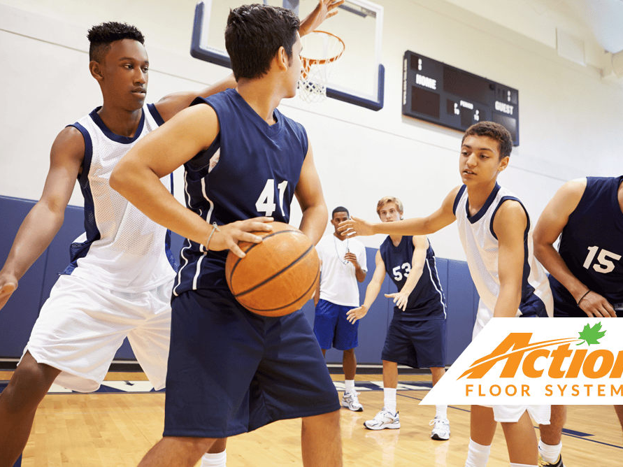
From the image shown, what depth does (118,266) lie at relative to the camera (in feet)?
6.39

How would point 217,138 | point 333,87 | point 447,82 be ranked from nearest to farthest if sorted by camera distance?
point 217,138
point 333,87
point 447,82

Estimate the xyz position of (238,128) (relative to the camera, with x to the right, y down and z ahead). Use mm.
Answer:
(-213, -305, 1406)

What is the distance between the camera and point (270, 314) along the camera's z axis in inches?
52.5

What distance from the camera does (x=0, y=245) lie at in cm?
562

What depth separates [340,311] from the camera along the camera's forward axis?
5.06 metres

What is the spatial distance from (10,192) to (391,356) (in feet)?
15.8

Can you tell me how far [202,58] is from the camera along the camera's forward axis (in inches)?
181

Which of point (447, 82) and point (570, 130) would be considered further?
point (570, 130)

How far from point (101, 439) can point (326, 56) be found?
15.7ft

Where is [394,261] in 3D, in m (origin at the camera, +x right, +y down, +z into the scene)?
(0.80, 0.27, 4.63)

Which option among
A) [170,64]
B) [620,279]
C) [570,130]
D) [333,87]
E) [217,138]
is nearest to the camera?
[217,138]

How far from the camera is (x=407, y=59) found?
27.0ft

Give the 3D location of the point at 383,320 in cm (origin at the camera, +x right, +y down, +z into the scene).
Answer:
(112, 135, 750)

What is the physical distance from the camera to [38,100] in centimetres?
600

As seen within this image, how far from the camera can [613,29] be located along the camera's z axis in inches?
411

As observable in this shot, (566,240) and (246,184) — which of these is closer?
(246,184)

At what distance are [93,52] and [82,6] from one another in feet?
17.1

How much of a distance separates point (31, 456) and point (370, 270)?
222 inches

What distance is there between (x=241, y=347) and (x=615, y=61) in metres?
12.1

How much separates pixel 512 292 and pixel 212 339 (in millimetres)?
1366

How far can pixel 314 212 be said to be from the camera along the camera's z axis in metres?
1.66

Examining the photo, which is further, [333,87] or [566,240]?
[333,87]
